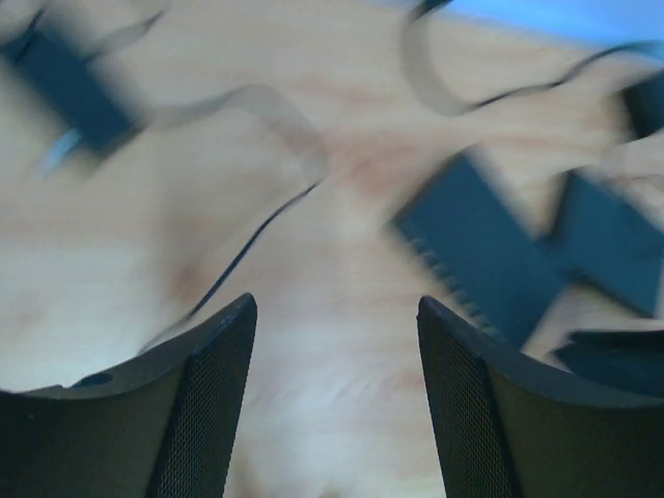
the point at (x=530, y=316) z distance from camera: 33.7 cm
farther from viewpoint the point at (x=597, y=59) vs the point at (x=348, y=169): the point at (x=597, y=59)
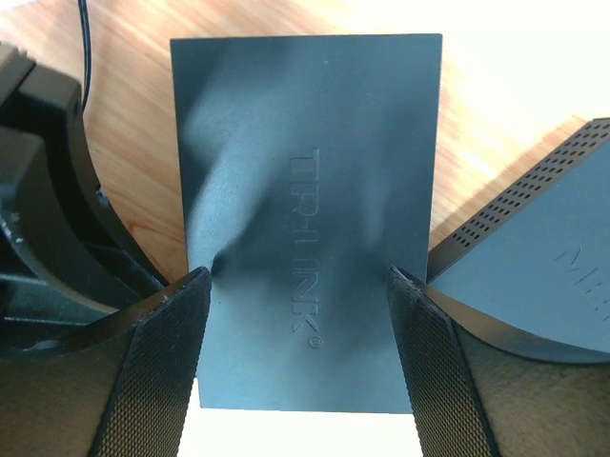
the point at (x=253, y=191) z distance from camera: 14.5 cm
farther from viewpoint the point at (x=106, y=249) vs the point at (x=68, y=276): the point at (x=106, y=249)
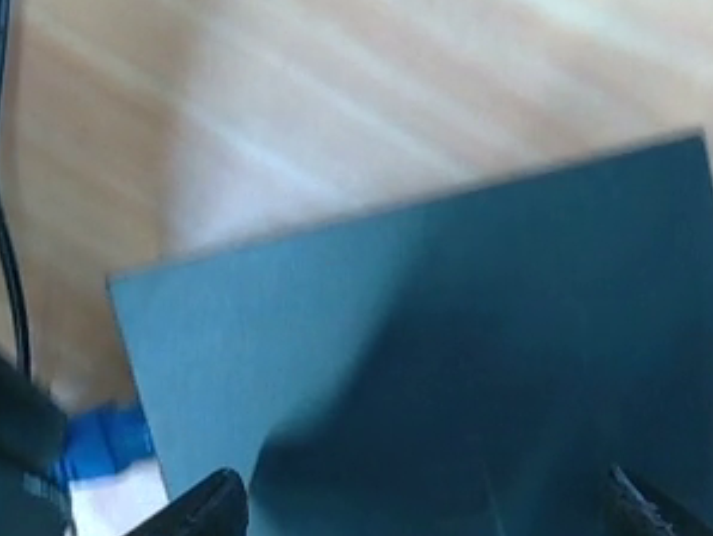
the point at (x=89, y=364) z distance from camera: 18.5 cm
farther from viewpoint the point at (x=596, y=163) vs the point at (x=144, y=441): the point at (x=144, y=441)
